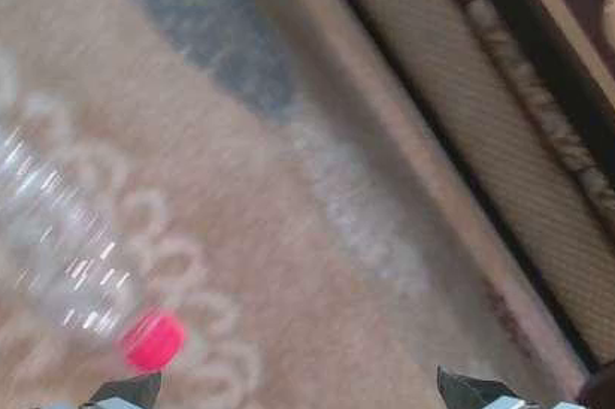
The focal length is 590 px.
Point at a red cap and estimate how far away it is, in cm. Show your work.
Pixel: (154, 341)
Edges: (129, 365), (177, 318)
Apparent size = √((177 - 129)² + (365 - 318)²) = 67 px
Real size ≈ 3.3 cm
Distance from the camera = focal length × real size / apparent size = 590 × 3.3 / 67 = 29.1 cm
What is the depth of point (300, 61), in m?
0.967
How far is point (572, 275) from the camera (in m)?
1.678
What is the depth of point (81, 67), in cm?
43.8
